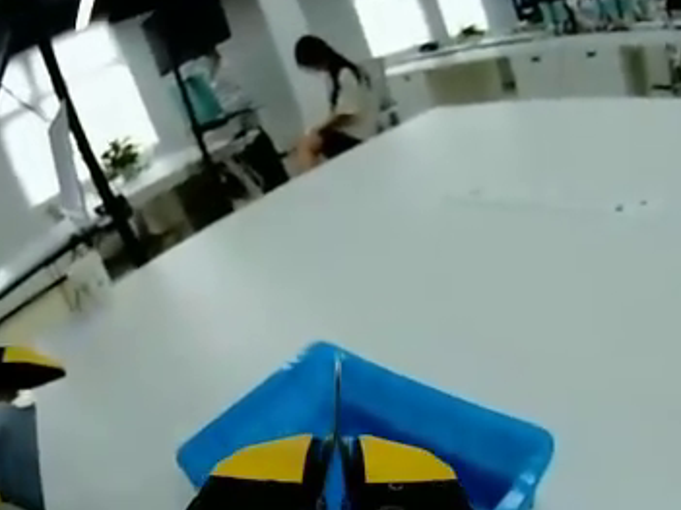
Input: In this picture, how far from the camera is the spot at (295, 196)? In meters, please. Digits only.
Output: 0.77
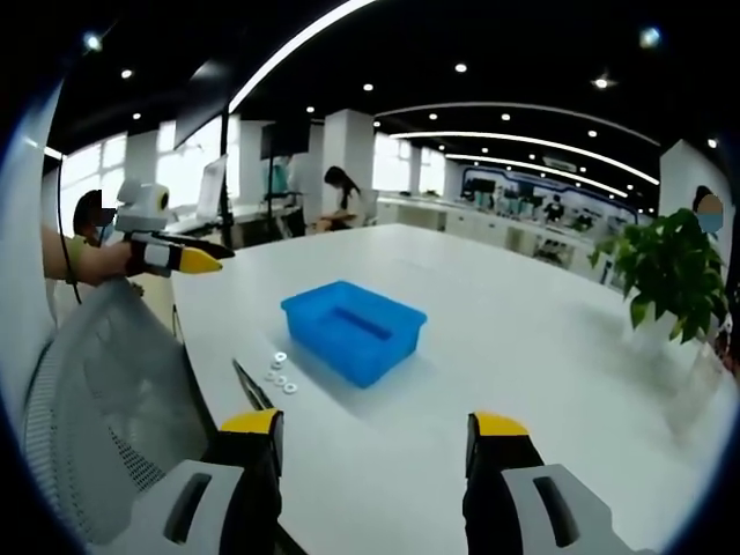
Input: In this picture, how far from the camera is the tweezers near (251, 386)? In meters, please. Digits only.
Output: 0.24
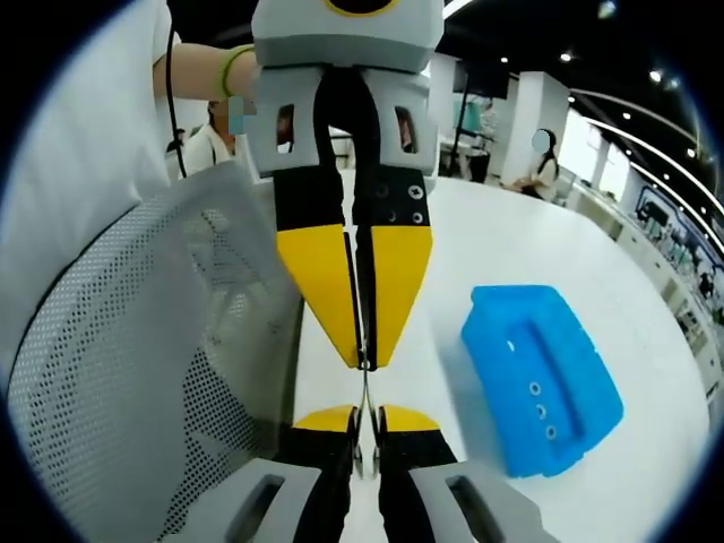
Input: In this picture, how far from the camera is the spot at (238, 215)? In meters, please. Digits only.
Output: 0.20
